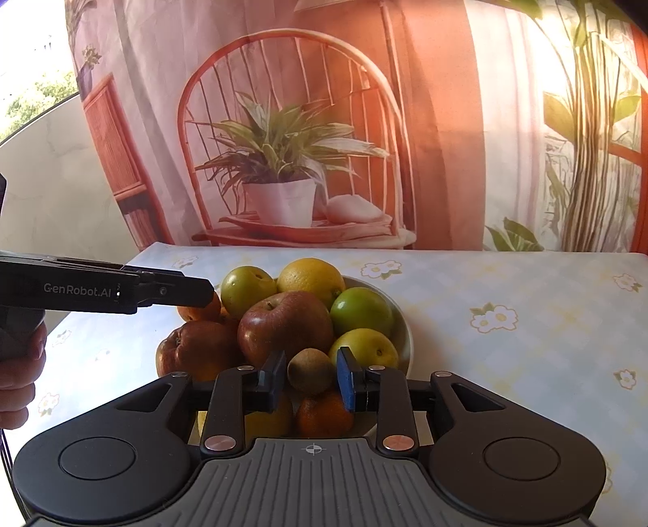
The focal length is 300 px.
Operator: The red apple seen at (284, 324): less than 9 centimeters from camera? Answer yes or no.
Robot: no
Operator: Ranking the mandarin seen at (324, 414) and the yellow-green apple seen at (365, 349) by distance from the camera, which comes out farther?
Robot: Looks like the yellow-green apple.
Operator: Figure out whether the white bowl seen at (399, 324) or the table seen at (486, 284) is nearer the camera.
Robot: The white bowl is closest.
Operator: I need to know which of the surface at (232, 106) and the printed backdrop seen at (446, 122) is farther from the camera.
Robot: I'd go with the surface at (232, 106).
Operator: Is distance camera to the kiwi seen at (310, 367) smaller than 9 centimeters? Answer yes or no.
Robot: no
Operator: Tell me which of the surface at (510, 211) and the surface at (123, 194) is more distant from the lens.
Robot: That would be the surface at (123, 194).
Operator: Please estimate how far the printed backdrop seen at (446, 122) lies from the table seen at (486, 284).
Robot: It's about 22.3 centimeters.
